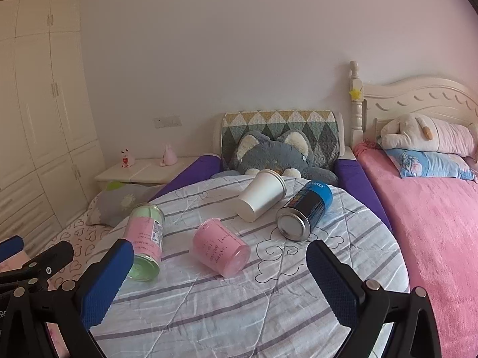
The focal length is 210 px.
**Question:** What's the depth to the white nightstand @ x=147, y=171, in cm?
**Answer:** 144.7

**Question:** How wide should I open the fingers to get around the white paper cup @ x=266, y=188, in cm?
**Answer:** 5.8

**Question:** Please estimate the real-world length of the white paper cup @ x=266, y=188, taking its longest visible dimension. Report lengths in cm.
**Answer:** 10.9

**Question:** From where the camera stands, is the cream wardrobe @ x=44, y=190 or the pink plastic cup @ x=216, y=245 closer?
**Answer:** pink plastic cup

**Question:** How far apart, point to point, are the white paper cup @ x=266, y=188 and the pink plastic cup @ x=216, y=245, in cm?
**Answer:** 16.6

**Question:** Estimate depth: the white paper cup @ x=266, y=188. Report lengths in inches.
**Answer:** 14.9

